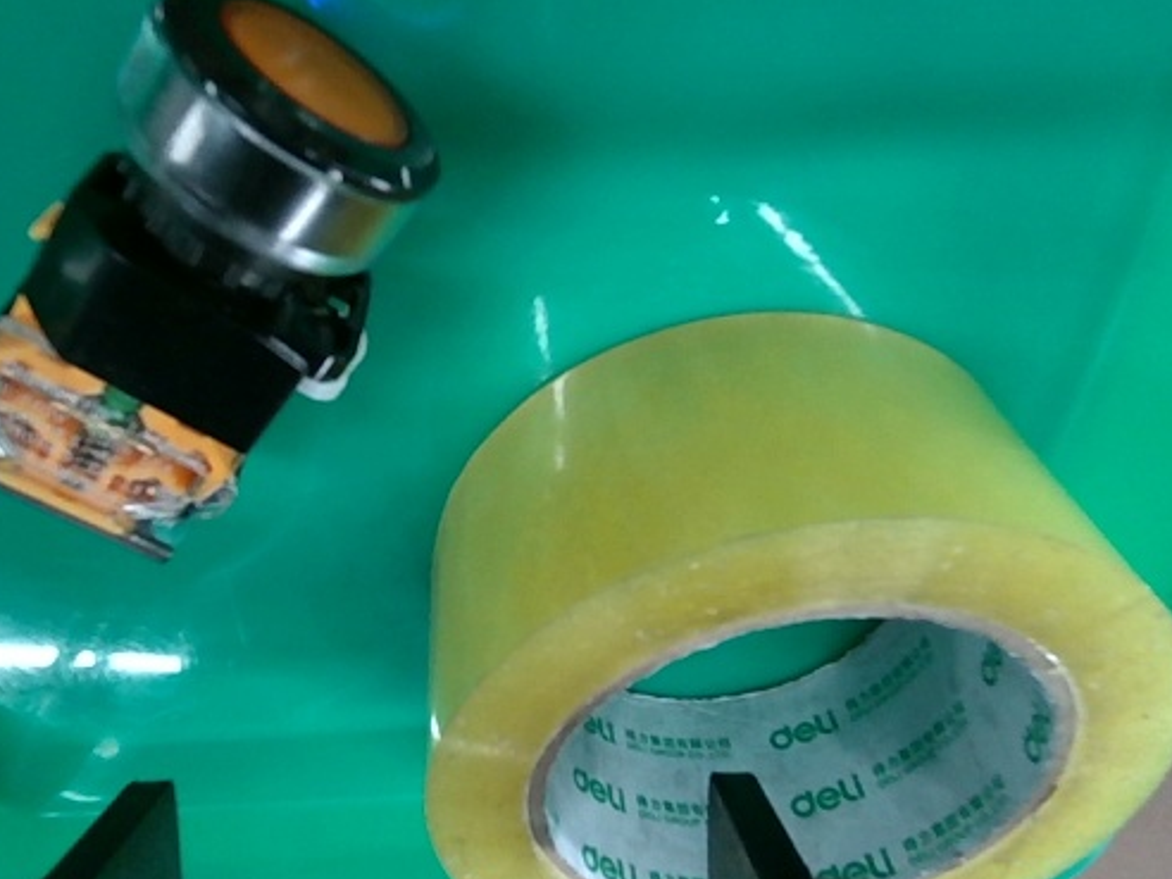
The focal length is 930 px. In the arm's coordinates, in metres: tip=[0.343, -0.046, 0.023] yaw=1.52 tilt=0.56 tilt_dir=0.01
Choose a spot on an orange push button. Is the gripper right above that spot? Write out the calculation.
Orange push button: pixel (248, 106)
Where the gripper would land: (447, 797)
Gap right in the image ≈ -0.012 m
Gap up in the image ≈ 0.123 m
Image right, in the arm's axes = (cos(yaw), sin(yaw)) = (cos(1.52), sin(1.52)) = (0.051, 0.999)
Image up, in the arm's axes = (-sin(yaw), cos(yaw)) = (-0.999, 0.051)
Move = gap right × image right + gap up × image up = -0.012 × (0.051, 0.999) + 0.123 × (-0.999, 0.051) = (-0.123, -0.006) m
Target = tip + move = (0.343, -0.046) + (-0.123, -0.006) = (0.220, -0.052) m
Length of the move = √((-0.123)² + (-0.006)²) = 0.123 m
Lined up (within 0.02 m)? 0.123 ≥ 0.02, so no
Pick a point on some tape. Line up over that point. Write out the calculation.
Tape: pixel (784, 558)
Where the gripper would land: (447, 797)
Gap right in the image ≈ 0.044 m
Gap up in the image ≈ 0.071 m
Image right, in the arm's axes = (cos(yaw), sin(yaw)) = (cos(1.52), sin(1.52)) = (0.051, 0.999)
Image up, in the arm's axes = (-sin(yaw), cos(yaw)) = (-0.999, 0.051)
Move = gap right × image right + gap up × image up = 0.044 × (0.051, 0.999) + 0.071 × (-0.999, 0.051) = (-0.069, 0.048) m
Target = tip + move = (0.343, -0.046) + (-0.069, 0.048) = (0.274, 0.002) m
Length of the move = √((-0.069)² + 0.048²) = 0.084 m
Lined up already (within 0.02 m)? 0.084 ≥ 0.02, so no
